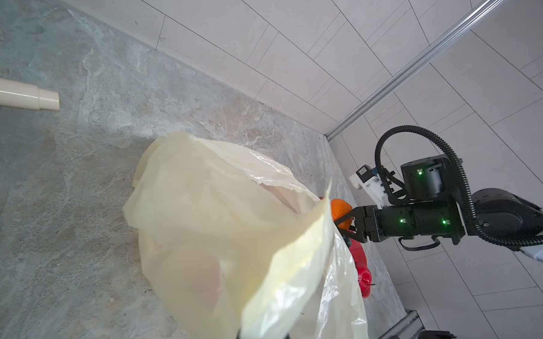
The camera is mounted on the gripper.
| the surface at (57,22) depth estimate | 35.5 centimetres |
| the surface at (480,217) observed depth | 31.8 centimetres |
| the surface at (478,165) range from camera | 66.8 centimetres |
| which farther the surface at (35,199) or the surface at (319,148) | the surface at (319,148) |
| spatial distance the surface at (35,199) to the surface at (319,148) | 79.1 centimetres |
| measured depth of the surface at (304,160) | 71.0 centimetres |
